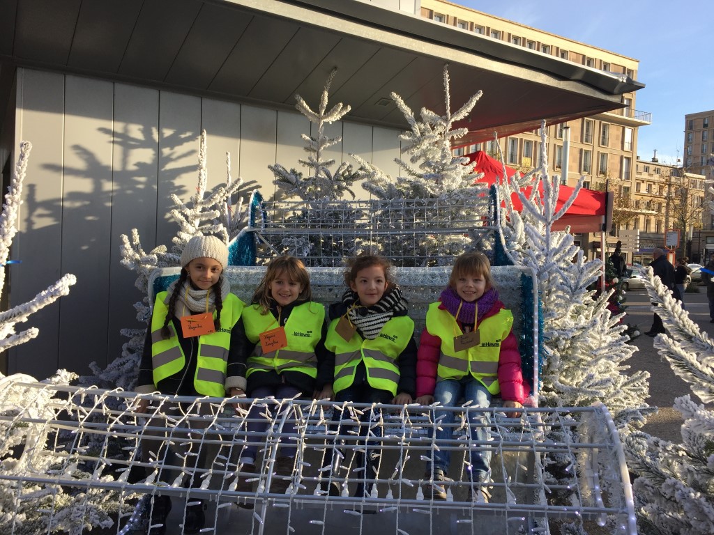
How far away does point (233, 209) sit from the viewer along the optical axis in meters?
5.98

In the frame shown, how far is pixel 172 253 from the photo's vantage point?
4941 millimetres

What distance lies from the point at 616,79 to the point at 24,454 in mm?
7096

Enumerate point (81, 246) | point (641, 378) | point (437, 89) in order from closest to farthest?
point (641, 378), point (81, 246), point (437, 89)

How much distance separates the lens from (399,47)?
5.50 meters

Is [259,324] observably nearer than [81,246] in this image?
Yes

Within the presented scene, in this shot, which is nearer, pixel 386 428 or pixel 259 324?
pixel 386 428

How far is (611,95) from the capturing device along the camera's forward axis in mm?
7082

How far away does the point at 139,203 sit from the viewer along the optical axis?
580 cm

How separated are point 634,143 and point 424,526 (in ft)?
191

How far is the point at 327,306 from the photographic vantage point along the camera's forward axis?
3711 millimetres

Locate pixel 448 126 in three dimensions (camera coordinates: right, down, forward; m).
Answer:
(0.96, -1.48, 5.86)

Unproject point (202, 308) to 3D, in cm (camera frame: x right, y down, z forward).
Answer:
(-88, 24, 317)

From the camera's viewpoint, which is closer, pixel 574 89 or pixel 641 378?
pixel 641 378

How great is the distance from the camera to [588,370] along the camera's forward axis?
3891mm

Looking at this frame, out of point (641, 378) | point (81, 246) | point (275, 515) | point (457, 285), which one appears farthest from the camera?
point (81, 246)

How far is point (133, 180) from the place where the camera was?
19.0ft

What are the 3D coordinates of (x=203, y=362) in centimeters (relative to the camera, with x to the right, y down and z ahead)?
(-84, 52, 305)

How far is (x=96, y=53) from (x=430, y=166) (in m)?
3.32

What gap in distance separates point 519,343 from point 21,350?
439 cm

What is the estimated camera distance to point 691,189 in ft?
135

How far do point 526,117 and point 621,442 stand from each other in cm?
669

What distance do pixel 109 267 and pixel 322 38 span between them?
3046mm
